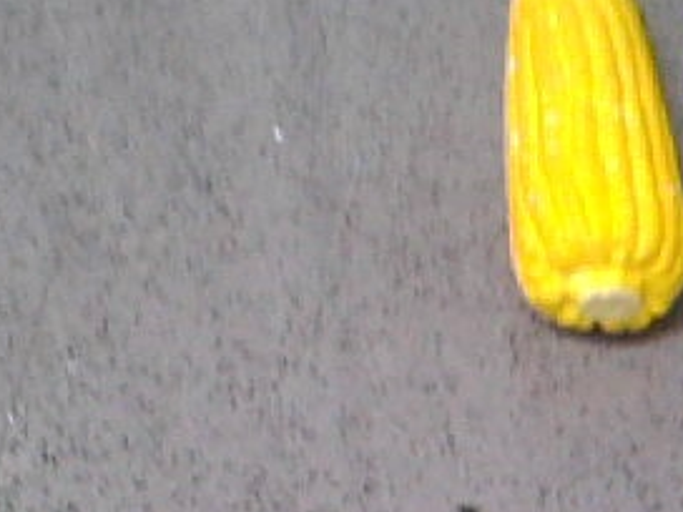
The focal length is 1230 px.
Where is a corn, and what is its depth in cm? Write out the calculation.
Location: (596, 204)
Edges: (508, 128), (666, 119)
Size in the image = sqrt((666 - 508)^2 + (128 - 119)^2) = 158 px
Real size: about 4.7 cm
Depth = focal length * real size / size in the image = 1230 * 4.7 / 158 = 36.6 cm
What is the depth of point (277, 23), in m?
0.463
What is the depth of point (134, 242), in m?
0.394
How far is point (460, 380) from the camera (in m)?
0.359
